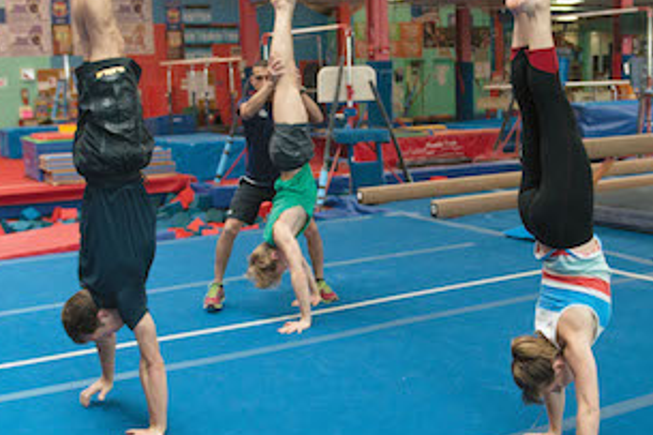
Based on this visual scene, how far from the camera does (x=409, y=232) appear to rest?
342 inches

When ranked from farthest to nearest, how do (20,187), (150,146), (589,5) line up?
(589,5) > (20,187) > (150,146)

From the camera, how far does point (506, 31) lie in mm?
26213

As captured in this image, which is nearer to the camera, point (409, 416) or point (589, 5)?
point (409, 416)

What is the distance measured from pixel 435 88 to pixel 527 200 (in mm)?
23057

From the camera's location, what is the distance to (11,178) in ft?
40.7

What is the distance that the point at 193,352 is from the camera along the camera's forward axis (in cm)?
507

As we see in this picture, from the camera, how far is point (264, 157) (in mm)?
5977

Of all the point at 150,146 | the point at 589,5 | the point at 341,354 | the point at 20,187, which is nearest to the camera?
the point at 150,146

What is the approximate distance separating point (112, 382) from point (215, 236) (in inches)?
178

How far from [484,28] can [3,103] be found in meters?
14.1

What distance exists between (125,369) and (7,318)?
1524mm

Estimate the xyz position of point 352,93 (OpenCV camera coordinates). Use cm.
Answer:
(32, -151, 1059)

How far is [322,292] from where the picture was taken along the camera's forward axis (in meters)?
6.06

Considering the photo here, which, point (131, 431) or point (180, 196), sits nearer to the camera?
point (131, 431)

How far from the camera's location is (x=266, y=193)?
599 cm

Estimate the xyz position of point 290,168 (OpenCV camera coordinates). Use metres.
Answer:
(-0.22, -0.31, 5.48)

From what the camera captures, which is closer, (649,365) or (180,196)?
(649,365)

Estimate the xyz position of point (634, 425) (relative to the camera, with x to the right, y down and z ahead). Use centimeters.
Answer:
(133, 90, 372)

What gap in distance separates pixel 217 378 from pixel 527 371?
2.04 meters

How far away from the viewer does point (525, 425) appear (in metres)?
3.78

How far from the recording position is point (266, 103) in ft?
19.0

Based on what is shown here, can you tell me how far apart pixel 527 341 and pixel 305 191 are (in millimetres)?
2642
